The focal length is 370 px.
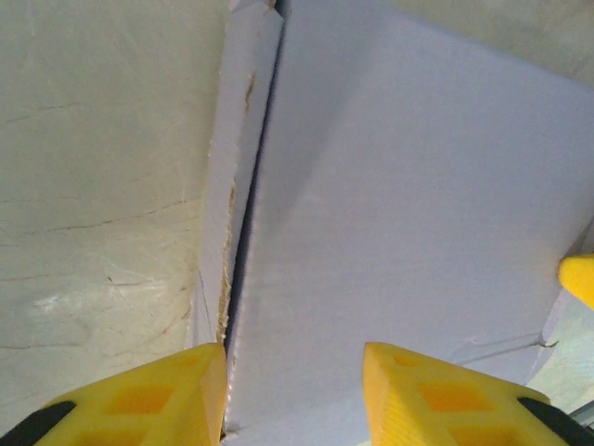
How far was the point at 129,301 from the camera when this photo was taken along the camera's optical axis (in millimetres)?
124

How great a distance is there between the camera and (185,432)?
0.199 ft

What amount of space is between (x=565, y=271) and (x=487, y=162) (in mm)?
103

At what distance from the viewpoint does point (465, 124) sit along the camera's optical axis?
112 millimetres

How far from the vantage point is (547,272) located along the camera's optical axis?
17.8 centimetres

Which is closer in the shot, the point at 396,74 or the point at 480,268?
the point at 396,74

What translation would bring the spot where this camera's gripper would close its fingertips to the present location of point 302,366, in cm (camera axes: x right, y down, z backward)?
(0.3, 1.2, -2.7)

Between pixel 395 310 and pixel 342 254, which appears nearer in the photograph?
pixel 342 254

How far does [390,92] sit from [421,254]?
58 mm

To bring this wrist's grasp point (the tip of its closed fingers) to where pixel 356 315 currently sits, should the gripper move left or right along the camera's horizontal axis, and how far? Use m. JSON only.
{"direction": "right", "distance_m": 0.021}

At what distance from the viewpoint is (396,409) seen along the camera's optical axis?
0.216 ft

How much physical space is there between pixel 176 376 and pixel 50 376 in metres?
0.079

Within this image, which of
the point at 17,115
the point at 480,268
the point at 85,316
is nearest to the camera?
the point at 17,115

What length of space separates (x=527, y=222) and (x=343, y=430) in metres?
0.117

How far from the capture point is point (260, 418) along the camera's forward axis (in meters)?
0.121

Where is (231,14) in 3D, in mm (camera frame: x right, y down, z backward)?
(-17, -60, -103)

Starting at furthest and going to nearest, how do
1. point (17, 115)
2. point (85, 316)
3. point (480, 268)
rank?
point (480, 268)
point (85, 316)
point (17, 115)

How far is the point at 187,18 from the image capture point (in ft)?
0.330

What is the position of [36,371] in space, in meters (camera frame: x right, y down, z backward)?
(-0.084, 0.048, -0.118)

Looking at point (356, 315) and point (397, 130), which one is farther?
point (356, 315)

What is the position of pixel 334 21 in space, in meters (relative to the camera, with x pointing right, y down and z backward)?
(0.010, -0.046, -0.082)

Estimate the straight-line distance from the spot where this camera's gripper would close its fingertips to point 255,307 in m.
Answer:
0.019

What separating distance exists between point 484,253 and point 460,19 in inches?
3.63

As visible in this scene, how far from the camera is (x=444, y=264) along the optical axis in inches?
5.27

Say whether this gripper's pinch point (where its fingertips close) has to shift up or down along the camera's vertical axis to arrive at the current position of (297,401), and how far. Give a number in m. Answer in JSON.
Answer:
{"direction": "down", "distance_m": 0.027}

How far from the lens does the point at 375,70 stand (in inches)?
3.56

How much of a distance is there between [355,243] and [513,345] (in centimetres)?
14.4
